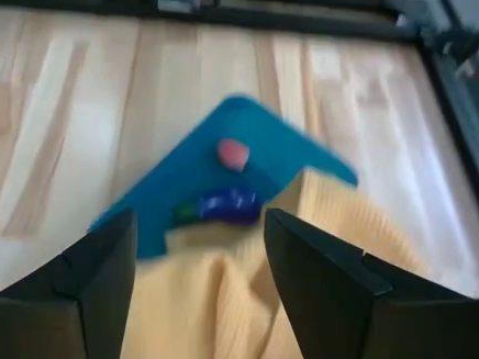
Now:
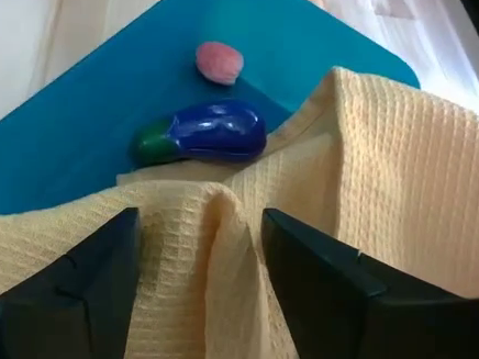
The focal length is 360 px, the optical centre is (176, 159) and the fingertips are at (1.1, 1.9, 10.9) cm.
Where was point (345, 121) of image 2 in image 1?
[302, 210]
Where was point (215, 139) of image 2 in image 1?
[226, 213]
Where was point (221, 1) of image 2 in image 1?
[235, 116]
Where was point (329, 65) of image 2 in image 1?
[302, 162]
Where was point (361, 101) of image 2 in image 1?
[314, 199]
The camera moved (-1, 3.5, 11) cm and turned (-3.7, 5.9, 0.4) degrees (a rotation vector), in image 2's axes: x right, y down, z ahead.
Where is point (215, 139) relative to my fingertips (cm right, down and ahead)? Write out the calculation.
Match in image 1: (226, 213)
Lens distortion: small
Without the rotation = (226, 213) rotated by (3.7, -5.9, -0.4) degrees = (189, 189)
Shift in y = 189 - 139 = 50 px
Pixels from centre = 189 - 159 = 30 px
Depth = (focal length · move down - pixels from centre · move ahead) / shift = (360 · 3.5 - 30 · 11) / 50 = (1260 - 330) / 50 = 930 / 50 = 18.6 cm
Right of the camera = (x - centre x) · depth / focal length = (215 - 176) · 18.6 / 360 = 2.0 cm
Down from the camera = (y - centre y) · depth / focal length = (139 - 159) · 18.6 / 360 = -1.0 cm
From the fingertips = (right, down, depth) - fingertips = (2.0, -1.0, 18.6) - (1.1, 1.9, 10.9) = (0.9, -2.9, 7.7) cm
Between the fingers? no
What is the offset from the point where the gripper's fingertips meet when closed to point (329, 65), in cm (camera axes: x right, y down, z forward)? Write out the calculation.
Match in image 1: (302, 162)
Lens distortion: small
Without the rotation = (302, 162) rotated by (3.7, -5.9, -0.4) degrees = (262, 138)
Shift in y = 138 - 65 = 73 px
Pixels from centre = 138 - 159 = -21 px
Depth = (focal length · move down - pixels from centre · move ahead) / shift = (360 · 3.5 - (-21) · 11) / 73 = (1260 - (-231)) / 73 = 1491 / 73 = 20.4 cm
Right of the camera = (x - centre x) · depth / focal length = (329 - 176) · 20.4 / 360 = 8.7 cm
Down from the camera = (y - centre y) · depth / focal length = (65 - 159) · 20.4 / 360 = -5.3 cm
From the fingertips = (right, down, depth) - fingertips = (8.7, -5.3, 20.4) - (1.1, 1.9, 10.9) = (7.6, -7.2, 9.5) cm
Between the fingers? no
